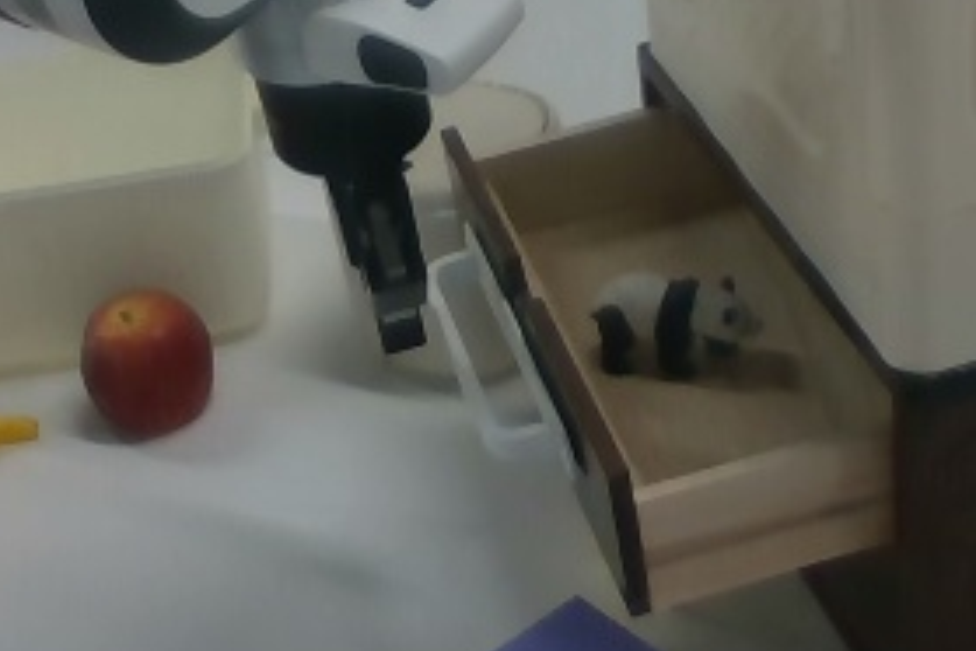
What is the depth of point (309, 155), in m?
0.93
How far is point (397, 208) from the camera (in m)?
0.95
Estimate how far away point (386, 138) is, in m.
0.93
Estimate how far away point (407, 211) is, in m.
0.98
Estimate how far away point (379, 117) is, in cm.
92.2
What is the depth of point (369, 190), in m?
0.94
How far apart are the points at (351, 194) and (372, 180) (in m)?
0.01
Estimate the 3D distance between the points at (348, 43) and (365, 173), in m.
0.08
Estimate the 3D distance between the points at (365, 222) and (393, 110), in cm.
5.4
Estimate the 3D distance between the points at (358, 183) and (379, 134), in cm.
2.6
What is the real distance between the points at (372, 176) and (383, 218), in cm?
2.2
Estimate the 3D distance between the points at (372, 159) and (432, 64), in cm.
8.2
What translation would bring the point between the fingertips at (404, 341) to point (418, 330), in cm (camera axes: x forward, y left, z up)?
-1.9, -0.8, 0.5
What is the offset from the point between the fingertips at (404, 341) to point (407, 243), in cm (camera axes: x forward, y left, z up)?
-5.6, -0.4, 4.6
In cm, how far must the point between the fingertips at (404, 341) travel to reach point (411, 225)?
8.3
